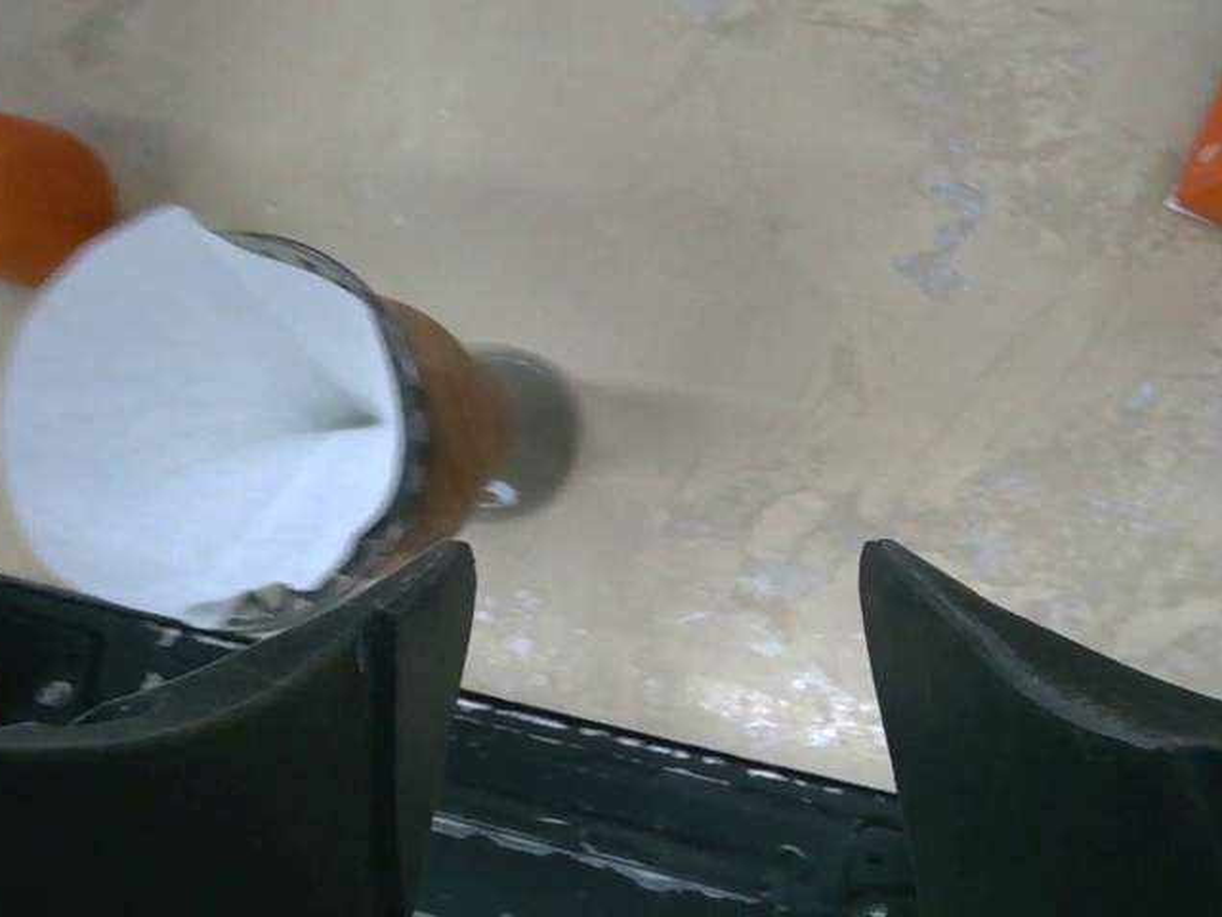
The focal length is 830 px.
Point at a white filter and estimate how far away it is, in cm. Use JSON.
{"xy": [205, 434], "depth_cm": 25.9}
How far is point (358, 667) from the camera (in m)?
0.094
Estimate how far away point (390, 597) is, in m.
0.113
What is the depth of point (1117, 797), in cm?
6.3
